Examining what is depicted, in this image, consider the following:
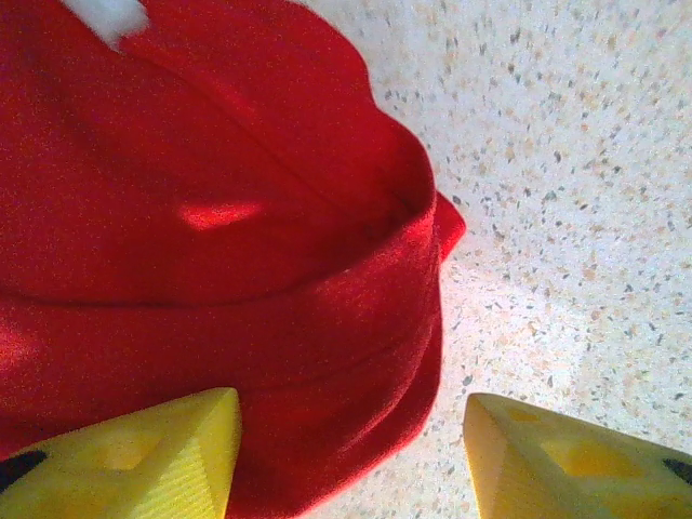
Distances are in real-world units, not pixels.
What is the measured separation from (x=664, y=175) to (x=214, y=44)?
0.573 feet

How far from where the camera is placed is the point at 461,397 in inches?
5.96

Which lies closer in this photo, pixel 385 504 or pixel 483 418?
pixel 483 418

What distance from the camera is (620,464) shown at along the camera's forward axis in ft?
0.208

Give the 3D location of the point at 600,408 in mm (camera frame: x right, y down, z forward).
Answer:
(99, 58, 162)

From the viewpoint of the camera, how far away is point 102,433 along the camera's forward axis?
0.070m

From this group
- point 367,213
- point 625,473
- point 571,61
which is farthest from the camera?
point 571,61

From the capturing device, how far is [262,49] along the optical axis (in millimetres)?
133

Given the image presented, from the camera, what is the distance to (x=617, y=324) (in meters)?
0.163

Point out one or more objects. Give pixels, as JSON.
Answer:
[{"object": "t-shirt", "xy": [216, 248]}]

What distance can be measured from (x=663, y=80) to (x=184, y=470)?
0.687 feet

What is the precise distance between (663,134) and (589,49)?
46 mm

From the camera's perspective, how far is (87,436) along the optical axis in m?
0.069

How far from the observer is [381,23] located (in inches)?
5.71

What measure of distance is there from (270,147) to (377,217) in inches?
1.59

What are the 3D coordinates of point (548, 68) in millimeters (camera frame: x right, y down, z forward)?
(76, -71, 157)

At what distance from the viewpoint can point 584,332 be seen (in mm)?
160
